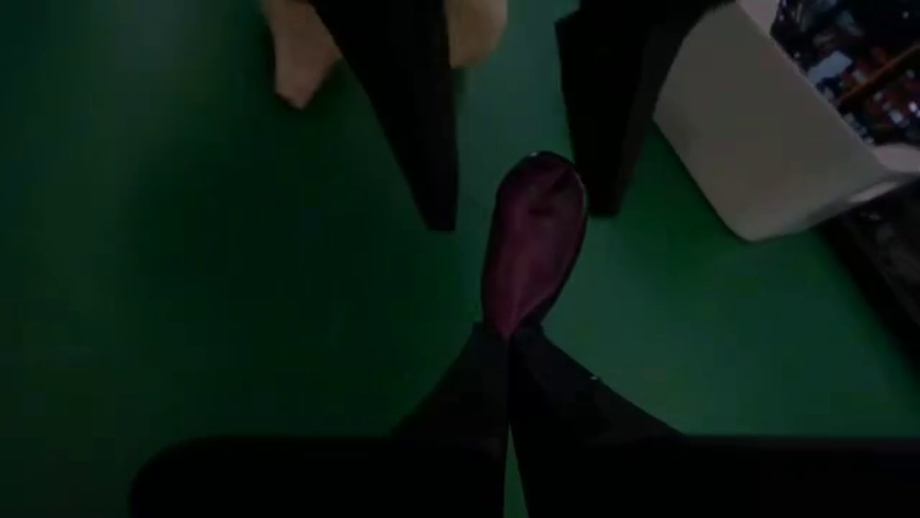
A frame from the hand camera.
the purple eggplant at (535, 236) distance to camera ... 106 millimetres
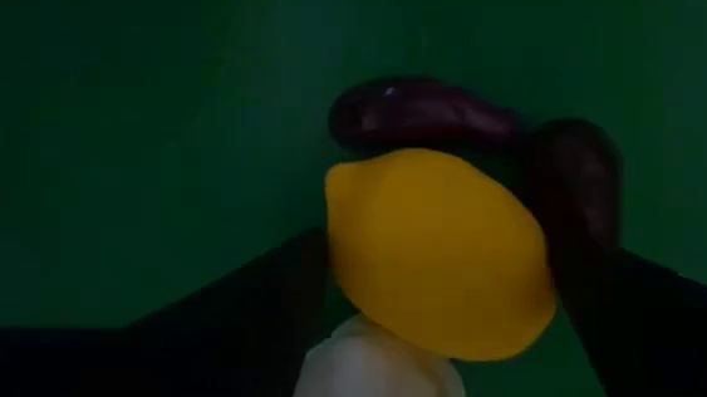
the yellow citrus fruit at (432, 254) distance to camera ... 89 millimetres
